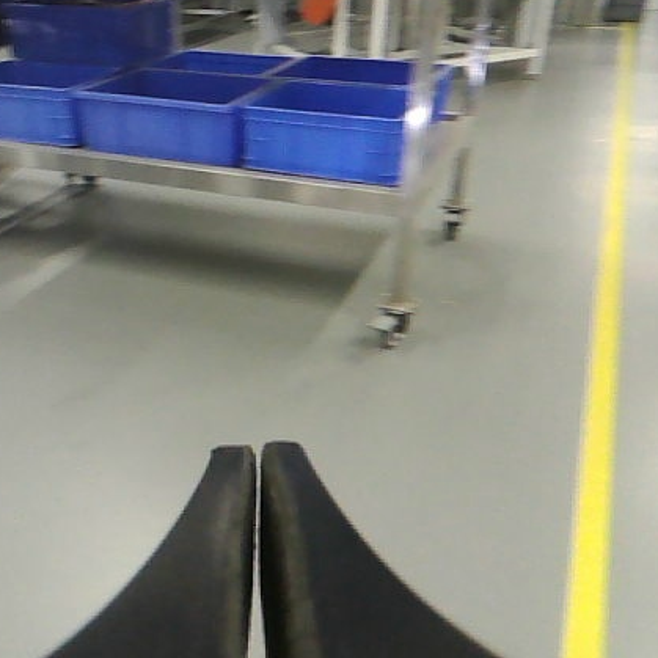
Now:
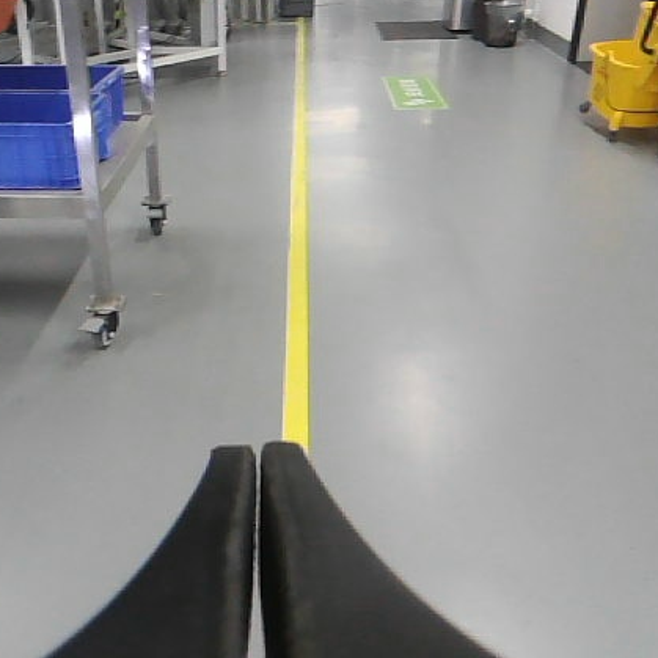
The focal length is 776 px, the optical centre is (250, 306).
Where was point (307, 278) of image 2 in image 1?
[618, 310]
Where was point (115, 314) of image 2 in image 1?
[407, 316]
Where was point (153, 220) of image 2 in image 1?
[450, 224]
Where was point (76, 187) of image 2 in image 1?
[394, 184]
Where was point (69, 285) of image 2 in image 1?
[357, 279]
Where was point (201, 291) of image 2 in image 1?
[496, 305]
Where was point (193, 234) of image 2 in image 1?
[489, 244]
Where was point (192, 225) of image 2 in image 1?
[488, 234]
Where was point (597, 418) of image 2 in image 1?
out of view
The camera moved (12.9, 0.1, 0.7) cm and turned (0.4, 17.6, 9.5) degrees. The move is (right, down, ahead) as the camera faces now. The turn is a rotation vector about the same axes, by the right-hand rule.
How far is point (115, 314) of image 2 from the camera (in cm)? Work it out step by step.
Same point in image 1: (407, 316)
Lens distortion: small
With the camera's turn undone = (407, 316) rotated by (-0.4, -17.6, -9.5) degrees = (167, 315)
Disparity in x = 167 - 115 = 52 px
Pixels from centre = 167 - 250 = -83 px
Depth = (focal length * move right - pixels from centre * move ahead) / disparity = (776 * 12.9 - (-83) * 0.7) / 52 = (10010.4 - (-58.1)) / 52 = 10068.5 / 52 = 193.6 cm
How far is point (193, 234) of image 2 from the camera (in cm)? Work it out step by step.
Same point in image 1: (489, 244)
Lens distortion: small
With the camera's turn undone = (489, 244) rotated by (-0.4, -17.6, -9.5) degrees = (232, 234)
Disparity in x = 232 - 193 = 39 px
Pixels from centre = 232 - 250 = -18 px
Depth = (focal length * move right - pixels from centre * move ahead) / disparity = (776 * 12.9 - (-18) * 0.7) / 39 = (10010.4 - (-12.6)) / 39 = 10023 / 39 = 257.0 cm
